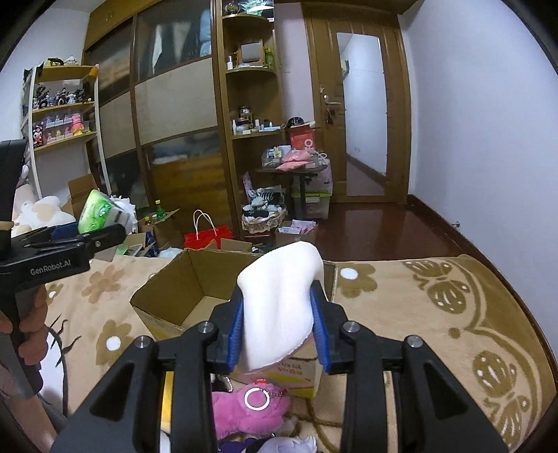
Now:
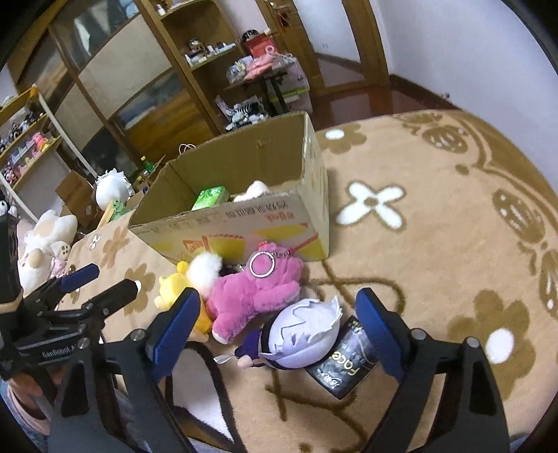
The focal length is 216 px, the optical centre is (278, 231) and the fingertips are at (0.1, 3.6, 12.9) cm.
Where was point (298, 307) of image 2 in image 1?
[282, 444]
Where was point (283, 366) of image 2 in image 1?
out of view
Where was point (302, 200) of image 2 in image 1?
[315, 368]
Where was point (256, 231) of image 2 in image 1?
[260, 370]
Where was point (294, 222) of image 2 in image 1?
[300, 376]
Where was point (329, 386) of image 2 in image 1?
out of view
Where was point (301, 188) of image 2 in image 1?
[319, 360]
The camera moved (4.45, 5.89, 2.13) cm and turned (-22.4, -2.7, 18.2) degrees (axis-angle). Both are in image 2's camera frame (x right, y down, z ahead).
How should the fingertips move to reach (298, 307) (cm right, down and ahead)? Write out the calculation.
Same point in image 1: (282, 444)
Lens distortion: too large to triangulate
Estimated depth ≈ 14.9 cm
Right of the camera ≈ 1.4 cm
Down from the camera ≈ 5.5 cm
From the fingertips = (right, down, depth) - fingertips = (1.4, 5.5, 14.9) - (0.1, 3.6, 12.9) = (1.3, 1.9, 2.0) cm
Between the fingers? no
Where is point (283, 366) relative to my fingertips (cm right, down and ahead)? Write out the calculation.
Same point in image 1: out of view, so can't triangulate
Estimated depth ≈ 13.4 cm
Right of the camera ≈ 0.4 cm
Down from the camera ≈ 9.8 cm
From the fingertips = (right, down, depth) - fingertips = (0.4, 9.8, 13.4) - (0.1, 3.6, 12.9) = (0.3, 6.2, 0.5) cm
Between the fingers? no
